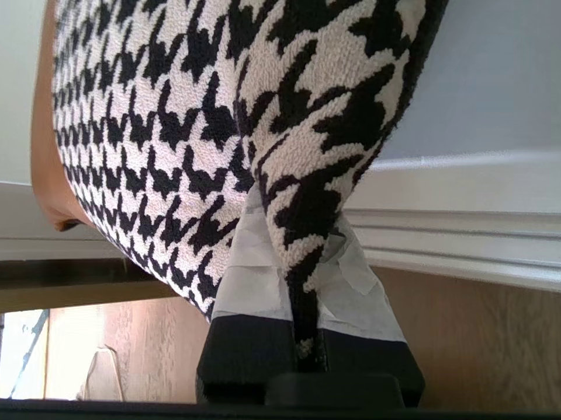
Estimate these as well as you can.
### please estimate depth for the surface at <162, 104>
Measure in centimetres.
Depth: 17.5 cm.

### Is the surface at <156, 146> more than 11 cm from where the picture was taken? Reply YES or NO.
YES.

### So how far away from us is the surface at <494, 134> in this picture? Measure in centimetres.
That's 63.8 cm.

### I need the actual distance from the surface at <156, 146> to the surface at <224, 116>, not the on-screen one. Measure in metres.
Around 0.053 m, point to point.

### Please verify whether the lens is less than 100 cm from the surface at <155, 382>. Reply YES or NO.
NO.

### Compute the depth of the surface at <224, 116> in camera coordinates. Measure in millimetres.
It's roughly 146 mm from the lens.

